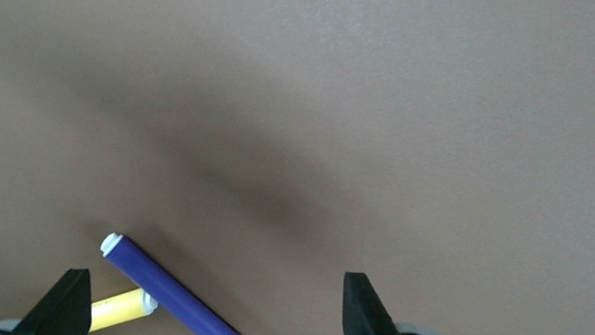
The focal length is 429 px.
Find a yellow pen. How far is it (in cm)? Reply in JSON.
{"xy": [121, 309], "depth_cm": 24.9}
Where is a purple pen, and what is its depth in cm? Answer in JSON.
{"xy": [181, 305], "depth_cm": 24.6}
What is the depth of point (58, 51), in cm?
23.2
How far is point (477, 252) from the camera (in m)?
0.240
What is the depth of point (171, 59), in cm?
23.0
